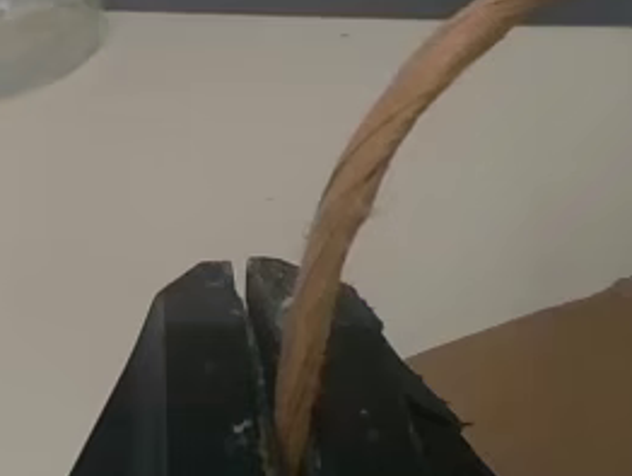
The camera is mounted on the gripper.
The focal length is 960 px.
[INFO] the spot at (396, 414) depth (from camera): 6.8 centimetres
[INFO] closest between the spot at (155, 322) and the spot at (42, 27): the spot at (155, 322)
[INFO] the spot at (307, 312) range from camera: 6.9 centimetres
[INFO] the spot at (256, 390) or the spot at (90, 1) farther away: the spot at (90, 1)
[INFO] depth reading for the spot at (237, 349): 7.2 centimetres
